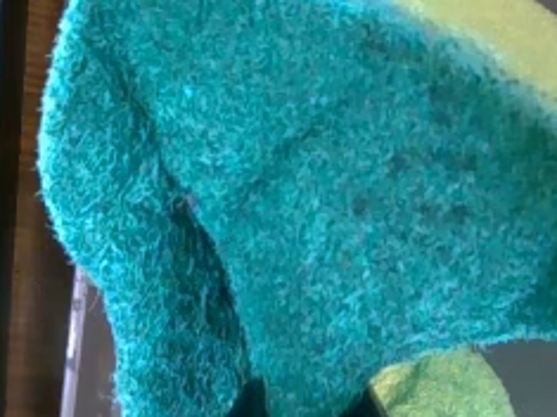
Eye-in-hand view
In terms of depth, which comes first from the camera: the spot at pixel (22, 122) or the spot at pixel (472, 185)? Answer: spot at pixel (472, 185)
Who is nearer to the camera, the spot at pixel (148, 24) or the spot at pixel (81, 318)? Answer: spot at pixel (148, 24)
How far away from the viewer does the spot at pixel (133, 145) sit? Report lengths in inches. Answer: 3.2
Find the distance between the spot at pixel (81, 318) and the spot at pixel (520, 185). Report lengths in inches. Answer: 7.1
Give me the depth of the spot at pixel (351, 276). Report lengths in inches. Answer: 3.1
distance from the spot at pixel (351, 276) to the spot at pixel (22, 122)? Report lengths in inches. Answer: 6.4
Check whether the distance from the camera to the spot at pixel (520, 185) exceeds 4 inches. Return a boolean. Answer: False
